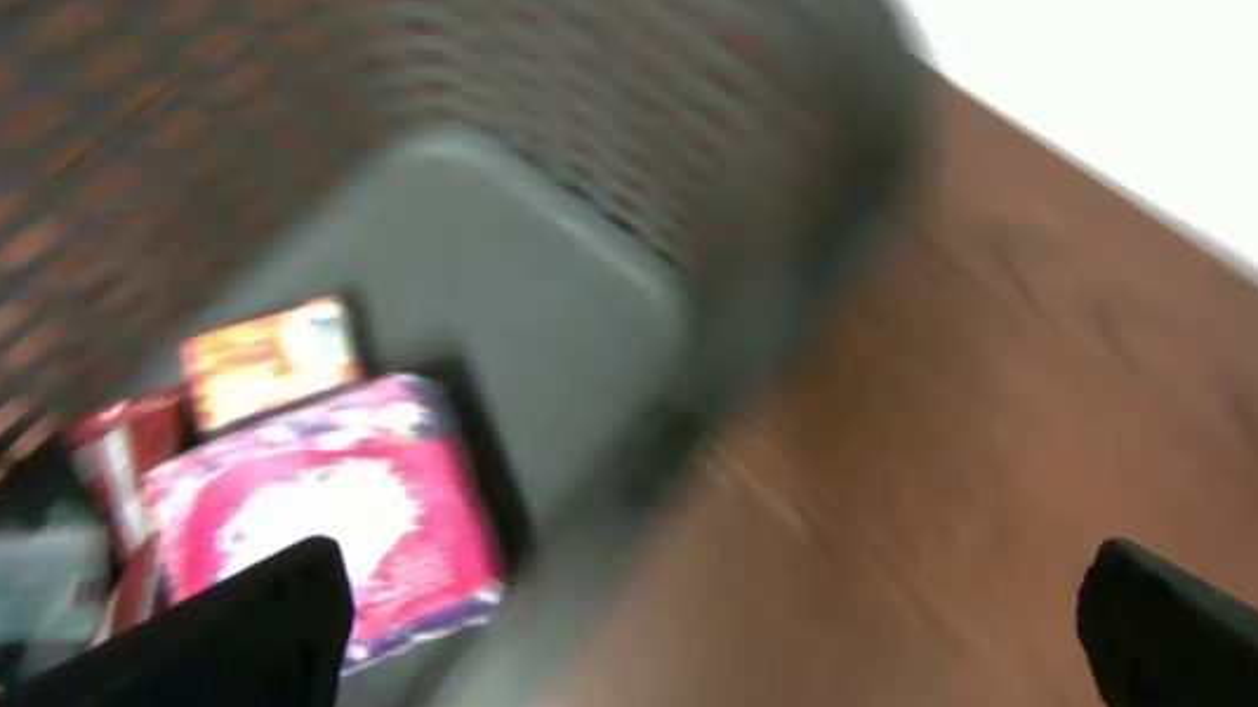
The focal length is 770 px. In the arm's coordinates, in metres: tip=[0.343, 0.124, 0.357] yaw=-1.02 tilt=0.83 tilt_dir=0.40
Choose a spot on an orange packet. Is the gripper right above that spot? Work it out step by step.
Orange packet: at (272, 359)
Going straight down, the gripper lands at: (607, 595)
Error right in the picture ≈ -0.181 m
Error up in the picture ≈ 0.111 m
Picture right, in the arm's axes = (cos(yaw), sin(yaw)) = (cos(-1.02), sin(-1.02)) = (0.523, -0.852)
Picture up, in the arm's axes = (-sin(yaw), cos(yaw)) = (0.852, 0.523)
Move = error right · picture right + error up · picture up = -0.181 · (0.523, -0.852) + 0.111 · (0.852, 0.523) = (0.000, 0.212) m
Target = tip + move = (0.343, 0.124) + (0.000, 0.212) = (0.343, 0.336) m
Distance to move = √(0.000² + 0.212²) = 0.212 m
Lined up (within 0.02 m)? 0.212 ≥ 0.02, so no
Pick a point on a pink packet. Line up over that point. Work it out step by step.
Pink packet: at (330, 510)
Going straight down, the gripper lands at: (607, 595)
Error right in the picture ≈ -0.130 m
Error up in the picture ≈ 0.034 m
Picture right, in the arm's axes = (cos(yaw), sin(yaw)) = (cos(-1.02), sin(-1.02)) = (0.523, -0.852)
Picture up, in the arm's axes = (-sin(yaw), cos(yaw)) = (0.852, 0.523)
Move = error right · picture right + error up · picture up = -0.130 · (0.523, -0.852) + 0.034 · (0.852, 0.523) = (-0.039, 0.129) m
Target = tip + move = (0.343, 0.124) + (-0.039, 0.129) = (0.304, 0.253) m
Distance to move = √((-0.039)² + 0.129²) = 0.135 m
Lined up before moving (within 0.02 m)? 0.135 ≥ 0.02, so no
